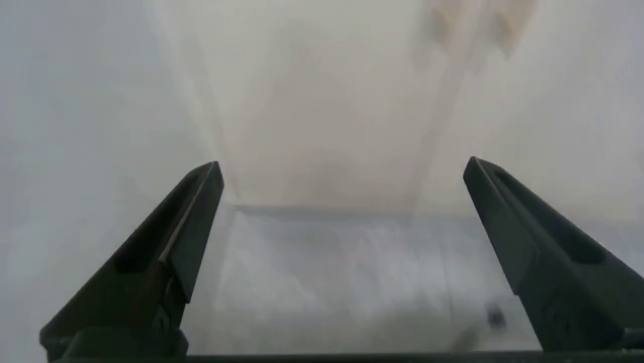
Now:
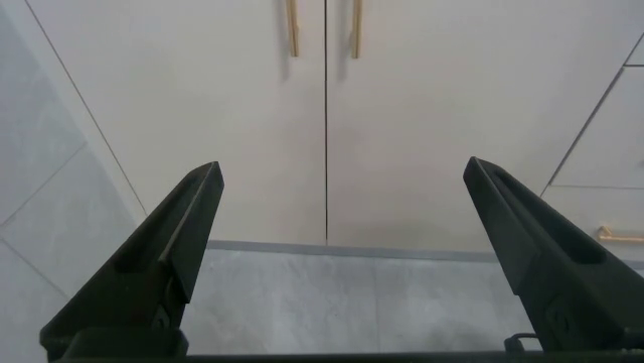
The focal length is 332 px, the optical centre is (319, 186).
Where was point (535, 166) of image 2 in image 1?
[620, 157]
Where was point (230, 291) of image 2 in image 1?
[309, 260]
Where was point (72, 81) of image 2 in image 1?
[205, 67]
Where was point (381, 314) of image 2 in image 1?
[448, 281]
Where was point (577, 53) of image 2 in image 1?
out of view
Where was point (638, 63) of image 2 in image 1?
out of view
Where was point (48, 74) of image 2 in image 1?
[185, 60]
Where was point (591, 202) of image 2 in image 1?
out of view
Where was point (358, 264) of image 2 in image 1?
[422, 236]
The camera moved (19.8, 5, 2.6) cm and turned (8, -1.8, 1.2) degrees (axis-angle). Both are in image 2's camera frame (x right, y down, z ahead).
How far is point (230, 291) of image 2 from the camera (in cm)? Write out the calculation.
In image 1: (309, 260)
Lens distortion: small
Corrected for the turn = (309, 260) rotated by (-8, 1.8, -1.2) degrees = (321, 311)
Disparity in x = 321 - 230 = 91 px
Pixels from centre = 321 - 319 = 2 px
Depth = (focal length * move right - pixels from centre * move ahead) / disparity = (332 * 19.8 - 2 * 2.6) / 91 = (6573.6 - 5.2) / 91 = 6568.4 / 91 = 72.2 cm
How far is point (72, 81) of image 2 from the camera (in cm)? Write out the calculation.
In image 1: (205, 67)
Lens distortion: small
Corrected for the turn = (205, 67) rotated by (-8, 1.8, -1.2) degrees = (219, 120)
Disparity in x = 219 - 72 = 147 px
Pixels from centre = 219 - 319 = -100 px
Depth = (focal length * move right - pixels from centre * move ahead) / disparity = (332 * 19.8 - (-100) * 2.6) / 147 = (6573.6 - (-260)) / 147 = 6833.6 / 147 = 46.5 cm
